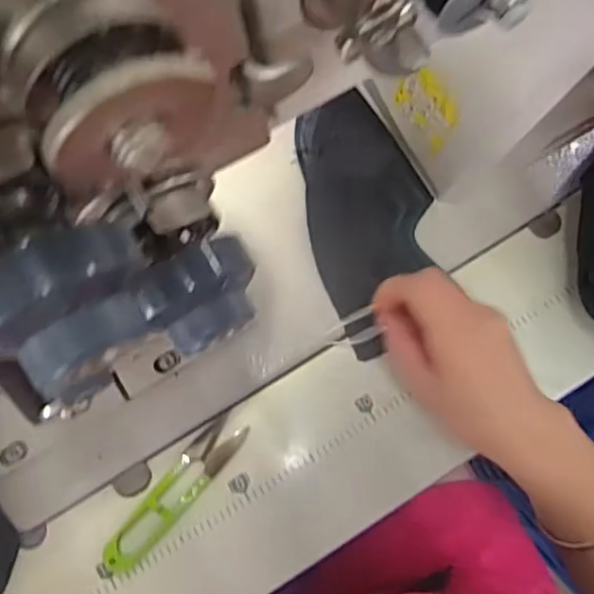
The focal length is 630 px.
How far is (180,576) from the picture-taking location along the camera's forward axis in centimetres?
40.3

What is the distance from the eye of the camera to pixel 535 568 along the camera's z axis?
55.3cm

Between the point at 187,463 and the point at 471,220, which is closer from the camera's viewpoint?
the point at 187,463

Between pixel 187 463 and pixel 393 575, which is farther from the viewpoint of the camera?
pixel 393 575

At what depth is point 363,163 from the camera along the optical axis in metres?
0.45

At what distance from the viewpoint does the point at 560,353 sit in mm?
440

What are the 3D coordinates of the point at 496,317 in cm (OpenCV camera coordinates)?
(11.6, 1.2, 36.3)

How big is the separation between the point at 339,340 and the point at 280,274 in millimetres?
63

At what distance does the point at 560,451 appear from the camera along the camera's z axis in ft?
1.20

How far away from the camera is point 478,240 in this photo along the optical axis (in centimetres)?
47.5

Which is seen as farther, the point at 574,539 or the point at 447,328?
the point at 574,539

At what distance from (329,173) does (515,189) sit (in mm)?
137

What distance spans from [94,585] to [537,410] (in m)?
0.29

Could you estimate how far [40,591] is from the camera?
1.305 ft

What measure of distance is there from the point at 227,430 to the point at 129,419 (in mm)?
66

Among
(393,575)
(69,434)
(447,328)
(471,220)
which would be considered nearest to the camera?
(447,328)

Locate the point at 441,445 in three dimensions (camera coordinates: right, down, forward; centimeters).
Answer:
(9.5, 9.8, 41.4)

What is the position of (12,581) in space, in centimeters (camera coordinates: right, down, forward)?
(-18.0, 18.0, 39.8)

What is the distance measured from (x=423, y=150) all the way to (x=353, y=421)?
0.20 m

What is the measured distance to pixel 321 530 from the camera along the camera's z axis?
16.24 inches

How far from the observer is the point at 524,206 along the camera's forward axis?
46.9cm

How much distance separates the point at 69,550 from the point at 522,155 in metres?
0.41

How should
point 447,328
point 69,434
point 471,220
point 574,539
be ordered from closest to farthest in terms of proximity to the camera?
point 447,328 < point 574,539 < point 69,434 < point 471,220
